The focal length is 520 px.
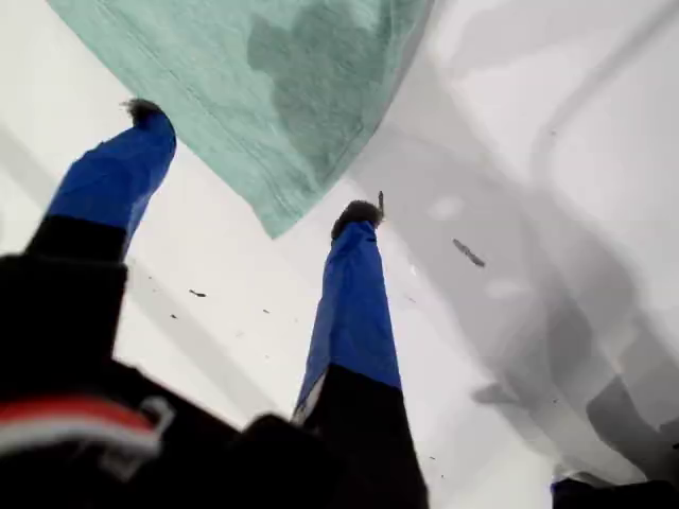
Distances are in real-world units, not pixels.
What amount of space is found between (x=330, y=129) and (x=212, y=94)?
0.166 feet

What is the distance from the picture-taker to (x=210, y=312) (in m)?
0.269

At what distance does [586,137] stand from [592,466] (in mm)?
145

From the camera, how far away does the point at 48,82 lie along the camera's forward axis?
9.33 inches

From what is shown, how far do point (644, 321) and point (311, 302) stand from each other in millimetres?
130

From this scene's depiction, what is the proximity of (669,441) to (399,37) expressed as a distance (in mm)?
180

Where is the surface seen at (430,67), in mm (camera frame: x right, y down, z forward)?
(29, -59, 163)

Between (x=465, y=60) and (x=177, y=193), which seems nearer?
(x=465, y=60)

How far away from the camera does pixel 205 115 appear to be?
20.7 cm

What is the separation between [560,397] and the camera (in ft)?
0.689

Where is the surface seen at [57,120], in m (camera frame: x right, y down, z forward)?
(-0.130, -0.063, 0.246)

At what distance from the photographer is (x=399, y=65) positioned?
0.166 meters

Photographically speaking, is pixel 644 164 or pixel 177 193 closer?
pixel 644 164

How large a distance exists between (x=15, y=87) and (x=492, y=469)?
0.288 metres

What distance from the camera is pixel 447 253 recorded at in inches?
7.71

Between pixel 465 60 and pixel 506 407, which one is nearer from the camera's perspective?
pixel 465 60

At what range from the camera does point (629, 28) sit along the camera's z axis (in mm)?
138

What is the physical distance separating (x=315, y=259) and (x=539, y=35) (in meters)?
0.119

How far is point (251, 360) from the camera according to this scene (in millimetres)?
276

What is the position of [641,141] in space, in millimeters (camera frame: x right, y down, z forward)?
(88, -33, 151)

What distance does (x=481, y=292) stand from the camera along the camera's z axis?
0.653 ft
